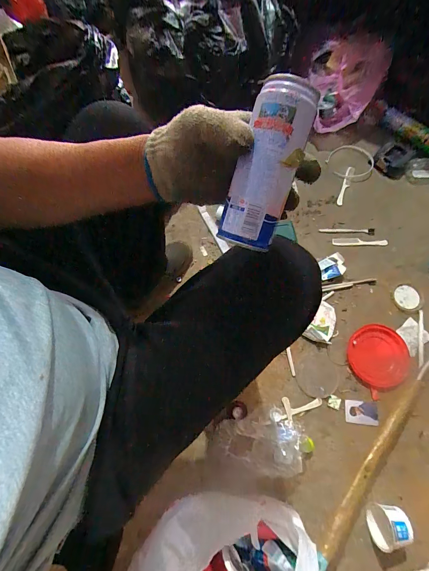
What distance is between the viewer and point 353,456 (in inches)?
26.29

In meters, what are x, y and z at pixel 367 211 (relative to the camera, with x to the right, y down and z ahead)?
(0.466, -0.223, 0.852)

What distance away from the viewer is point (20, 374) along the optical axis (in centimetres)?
23.6

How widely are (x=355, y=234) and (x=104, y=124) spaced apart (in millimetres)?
709

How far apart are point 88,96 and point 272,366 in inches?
27.10

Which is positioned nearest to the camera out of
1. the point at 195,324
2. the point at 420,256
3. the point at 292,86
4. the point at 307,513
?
the point at 292,86

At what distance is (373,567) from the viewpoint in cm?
60.5

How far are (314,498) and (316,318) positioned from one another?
1.393 feet

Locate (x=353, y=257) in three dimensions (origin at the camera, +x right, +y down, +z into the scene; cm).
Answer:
(41.2, -8.4, 83.2)

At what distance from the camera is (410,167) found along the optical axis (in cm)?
84.4

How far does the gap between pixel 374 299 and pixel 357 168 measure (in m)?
0.412

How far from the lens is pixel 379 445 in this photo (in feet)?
2.002

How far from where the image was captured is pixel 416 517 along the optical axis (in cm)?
63.2

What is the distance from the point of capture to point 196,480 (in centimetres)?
67.7

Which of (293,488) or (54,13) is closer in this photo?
(54,13)

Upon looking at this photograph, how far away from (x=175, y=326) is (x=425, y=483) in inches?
27.96

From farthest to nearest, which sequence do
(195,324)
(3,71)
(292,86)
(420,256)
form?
(420,256), (3,71), (195,324), (292,86)

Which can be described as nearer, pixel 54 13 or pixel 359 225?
pixel 54 13

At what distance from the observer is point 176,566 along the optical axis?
48.1 centimetres

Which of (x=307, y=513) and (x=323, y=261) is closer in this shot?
(x=307, y=513)

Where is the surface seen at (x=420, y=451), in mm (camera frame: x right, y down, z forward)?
(477, 385, 650)

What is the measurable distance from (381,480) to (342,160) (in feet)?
2.844

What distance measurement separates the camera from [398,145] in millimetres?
833
